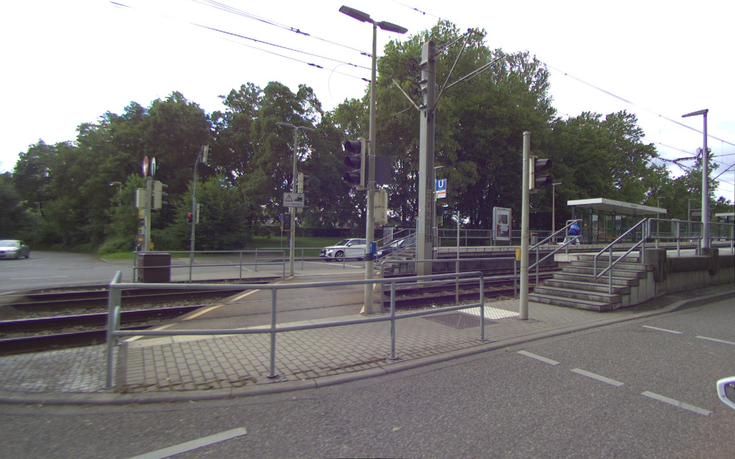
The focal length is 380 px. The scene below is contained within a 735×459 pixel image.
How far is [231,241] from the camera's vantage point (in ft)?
98.7

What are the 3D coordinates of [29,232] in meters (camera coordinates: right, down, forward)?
(-44.87, 0.04, 49.58)

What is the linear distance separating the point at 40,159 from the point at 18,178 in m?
12.1

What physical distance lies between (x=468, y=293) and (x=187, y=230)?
2484 centimetres

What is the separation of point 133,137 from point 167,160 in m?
6.36

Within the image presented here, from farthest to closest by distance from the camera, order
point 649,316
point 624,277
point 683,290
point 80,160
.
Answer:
1. point 80,160
2. point 683,290
3. point 624,277
4. point 649,316

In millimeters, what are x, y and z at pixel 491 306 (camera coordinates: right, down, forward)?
(2365, 1392, 7370)

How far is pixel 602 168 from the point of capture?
4797cm

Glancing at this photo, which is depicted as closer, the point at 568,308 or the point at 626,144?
the point at 568,308

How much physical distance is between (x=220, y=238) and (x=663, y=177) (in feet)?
250

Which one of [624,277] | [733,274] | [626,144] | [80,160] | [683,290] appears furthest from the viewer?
[626,144]

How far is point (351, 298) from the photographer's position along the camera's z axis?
8.27 m

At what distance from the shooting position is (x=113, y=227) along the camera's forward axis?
33836mm

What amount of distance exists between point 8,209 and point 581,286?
6916cm

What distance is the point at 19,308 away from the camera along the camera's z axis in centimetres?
770

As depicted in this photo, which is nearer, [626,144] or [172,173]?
[172,173]

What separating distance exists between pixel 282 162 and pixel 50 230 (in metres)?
40.1

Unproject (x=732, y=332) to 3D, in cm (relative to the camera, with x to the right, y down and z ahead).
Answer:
(562, 149, 585)

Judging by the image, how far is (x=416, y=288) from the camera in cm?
1067

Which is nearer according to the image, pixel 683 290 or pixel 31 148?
pixel 683 290

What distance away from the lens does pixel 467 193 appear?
3782 cm

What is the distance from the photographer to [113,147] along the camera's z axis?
127 ft

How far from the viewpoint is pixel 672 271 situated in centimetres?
934
